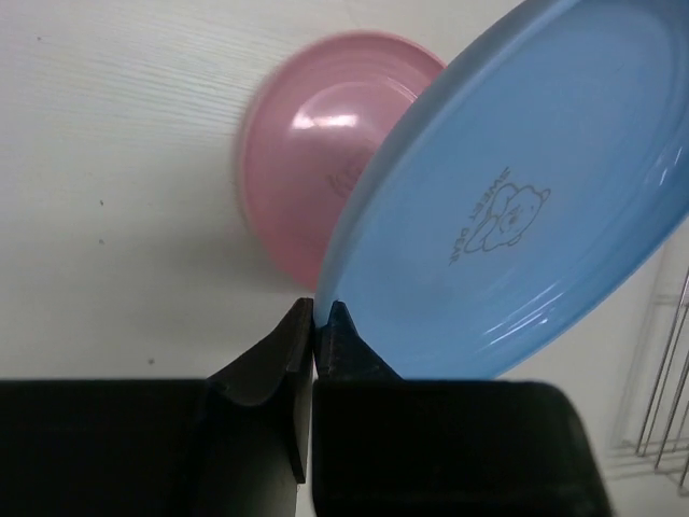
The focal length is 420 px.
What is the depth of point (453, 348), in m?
0.214
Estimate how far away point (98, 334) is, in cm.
30.0
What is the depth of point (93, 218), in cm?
28.3
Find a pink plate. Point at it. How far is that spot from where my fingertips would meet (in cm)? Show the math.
Where the fingertips would meet: at (321, 310), depth: about 14.9 cm
Pink plate: at (324, 112), depth: about 31.6 cm
Ahead = object depth - fingertip depth = 31.6 - 14.9 = 16.7 cm
Right of the fingertips: about -0.3 cm
Down from the fingertips: about -12.9 cm
Distance = sqrt(ahead^2 + right^2 + down^2) = sqrt(16.7^2 + (-0.3)^2 + (-12.9)^2) = 21.1 cm
